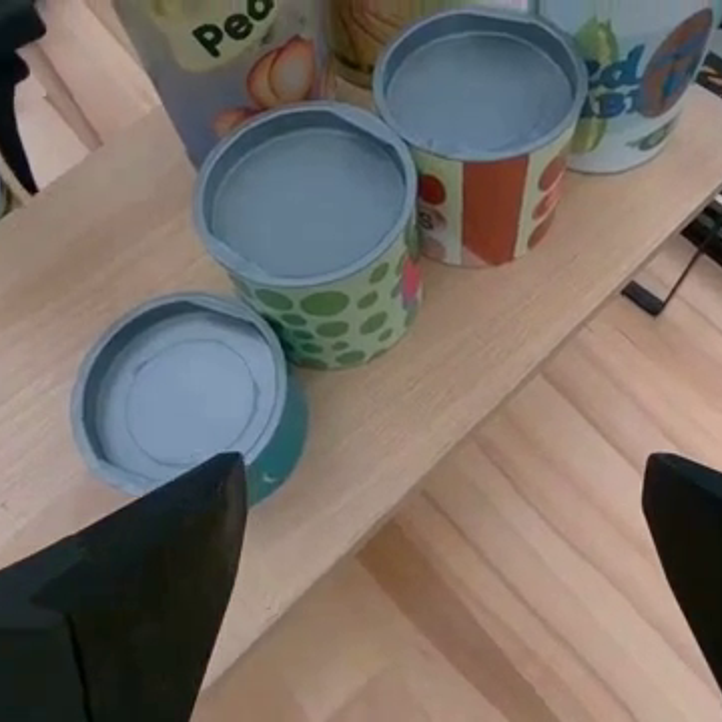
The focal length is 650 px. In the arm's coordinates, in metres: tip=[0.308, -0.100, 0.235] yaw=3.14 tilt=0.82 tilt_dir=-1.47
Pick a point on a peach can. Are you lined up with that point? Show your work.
Peach can: at (231, 53)
Where the gripper would land, going straight down: (466, 612)
Gap right in the image ≈ -0.061 m
Gap up in the image ≈ 0.139 m
Image right, in the arm's axes = (cos(yaw), sin(yaw)) = (cos(3.14), sin(3.14)) = (-1.000, 0.002)
Image up, in the arm's axes = (-sin(yaw), cos(yaw)) = (-0.002, -1.000)
Move = gap right · image right + gap up · image up = -0.061 · (-1.000, 0.002) + 0.139 · (-0.002, -1.000) = (0.061, -0.139) m
Target = tip + move = (0.308, -0.100) + (0.061, -0.139) = (0.369, -0.239) m
Length of the move = √(0.061² + (-0.139)²) = 0.152 m
Lined up (within 0.02 m)? 0.152 ≥ 0.02, so no
